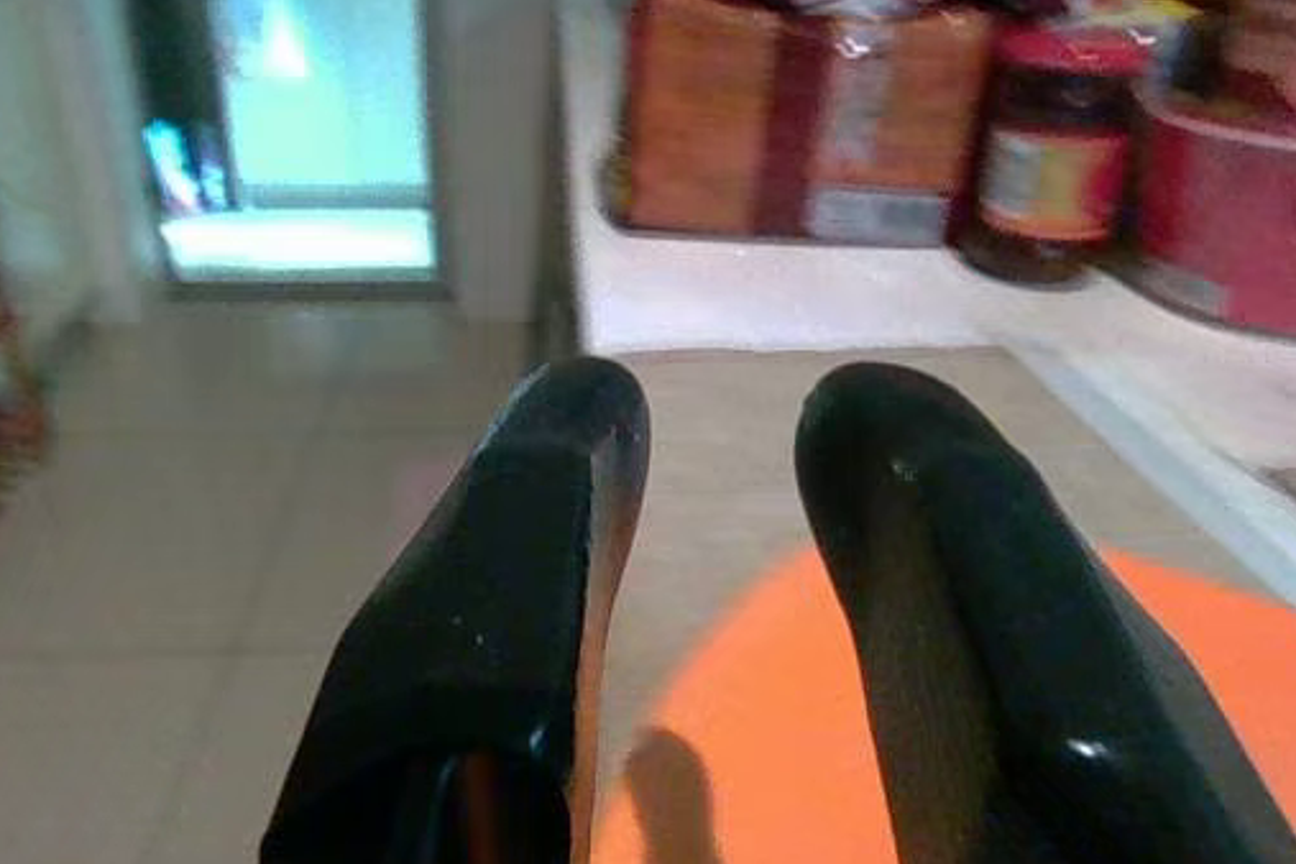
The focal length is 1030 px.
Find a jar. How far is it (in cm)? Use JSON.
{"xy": [1059, 93], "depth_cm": 44.2}
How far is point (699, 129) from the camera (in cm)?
49.2
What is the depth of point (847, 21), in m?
0.472
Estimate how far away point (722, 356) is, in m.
0.395
